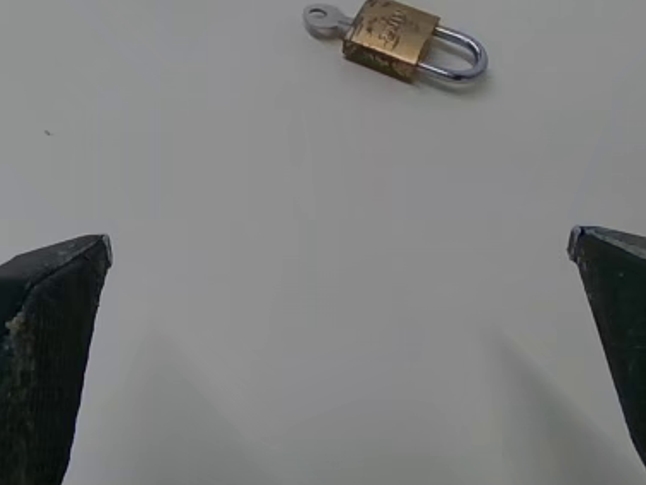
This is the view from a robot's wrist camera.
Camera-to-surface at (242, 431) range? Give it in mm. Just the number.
135
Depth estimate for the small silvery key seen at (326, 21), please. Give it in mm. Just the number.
211
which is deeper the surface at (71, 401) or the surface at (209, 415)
surface at (209, 415)
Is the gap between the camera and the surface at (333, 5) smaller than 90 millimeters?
Nope
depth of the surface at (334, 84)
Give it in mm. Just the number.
201
